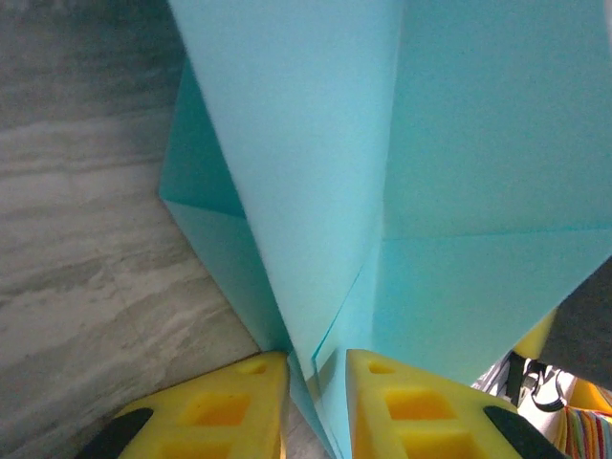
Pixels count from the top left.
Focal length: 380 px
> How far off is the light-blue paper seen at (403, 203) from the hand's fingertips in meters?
0.046 m
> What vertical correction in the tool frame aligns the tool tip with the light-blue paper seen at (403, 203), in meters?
up 0.039 m
